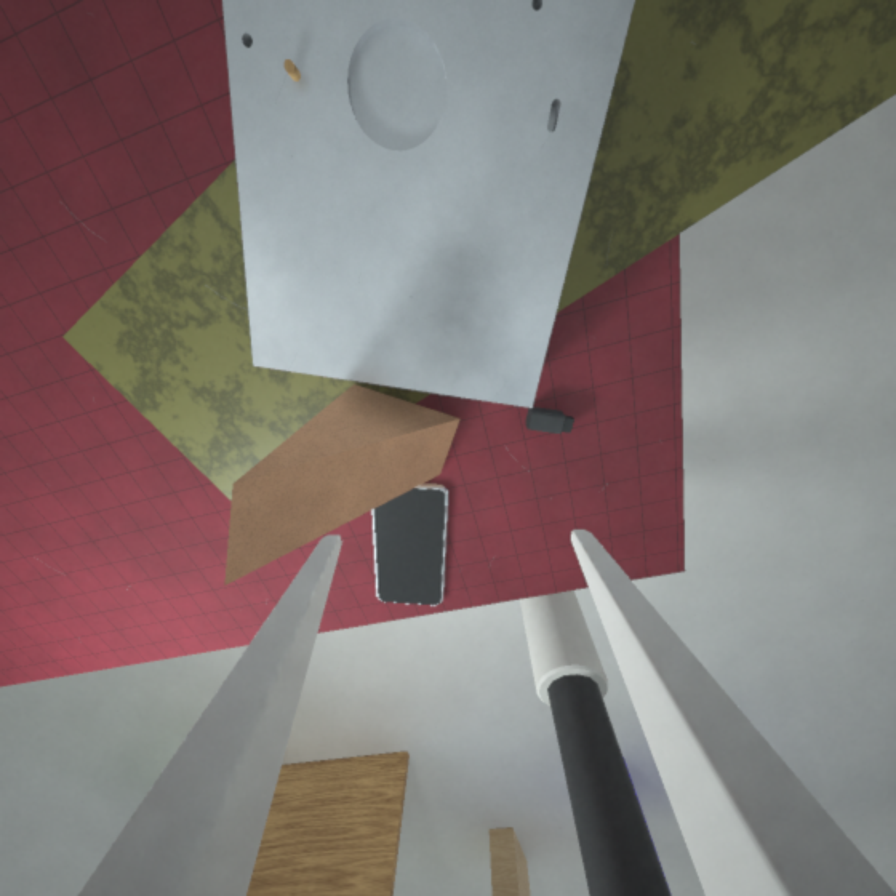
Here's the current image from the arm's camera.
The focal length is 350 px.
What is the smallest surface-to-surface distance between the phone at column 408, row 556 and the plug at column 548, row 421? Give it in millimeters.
101 mm
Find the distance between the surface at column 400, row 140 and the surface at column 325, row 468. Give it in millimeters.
189 mm
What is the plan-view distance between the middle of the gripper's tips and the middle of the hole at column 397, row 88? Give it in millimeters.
164 mm
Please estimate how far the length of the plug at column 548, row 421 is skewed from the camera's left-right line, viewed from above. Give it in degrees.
8 degrees
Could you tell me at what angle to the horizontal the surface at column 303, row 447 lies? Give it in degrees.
90 degrees
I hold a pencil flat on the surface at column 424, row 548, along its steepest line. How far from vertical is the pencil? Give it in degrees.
90 degrees
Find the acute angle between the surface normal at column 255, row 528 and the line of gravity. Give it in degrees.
61 degrees
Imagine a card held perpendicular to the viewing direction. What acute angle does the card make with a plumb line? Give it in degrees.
66 degrees
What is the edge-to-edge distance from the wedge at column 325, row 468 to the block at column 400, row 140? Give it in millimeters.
20 mm
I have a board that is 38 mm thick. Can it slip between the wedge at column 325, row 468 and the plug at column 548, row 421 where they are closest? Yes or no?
yes
